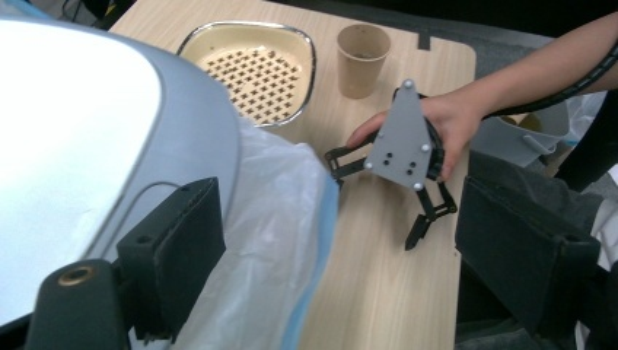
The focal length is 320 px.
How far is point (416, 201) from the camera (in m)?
0.39
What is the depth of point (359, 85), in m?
0.45
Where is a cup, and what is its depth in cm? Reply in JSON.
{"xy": [363, 41], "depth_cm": 44.2}
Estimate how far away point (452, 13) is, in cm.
147.9
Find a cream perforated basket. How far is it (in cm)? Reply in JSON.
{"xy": [255, 54], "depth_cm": 36.9}
